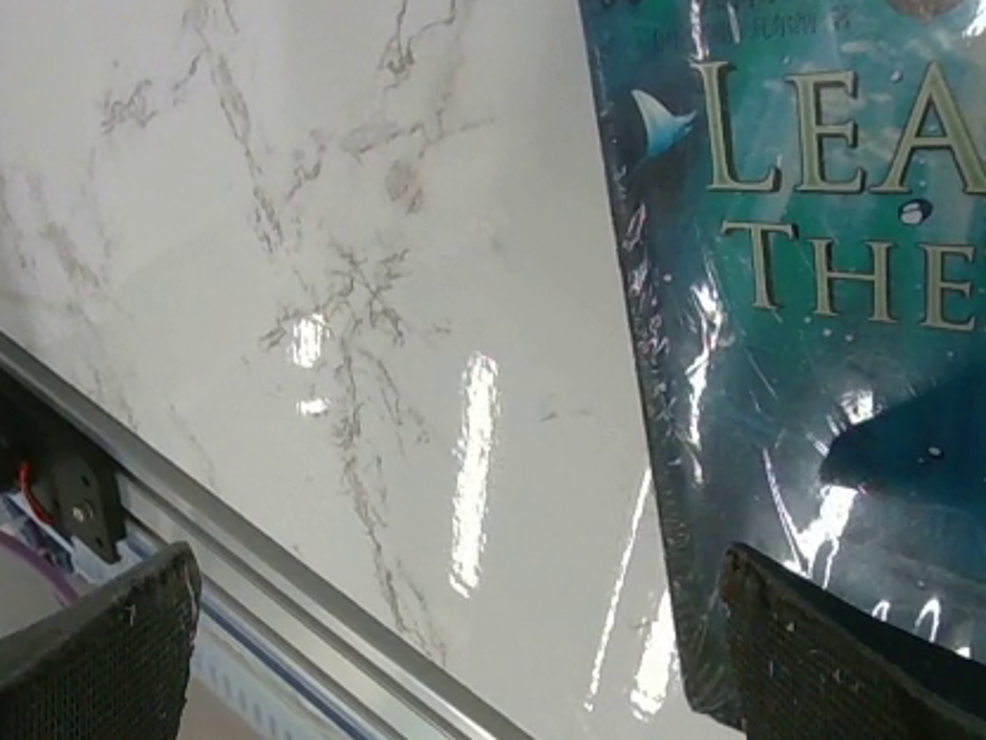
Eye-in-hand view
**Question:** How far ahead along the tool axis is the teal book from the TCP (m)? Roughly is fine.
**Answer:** 0.02 meters

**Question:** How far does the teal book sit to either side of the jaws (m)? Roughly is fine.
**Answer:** 0.06 meters to the right

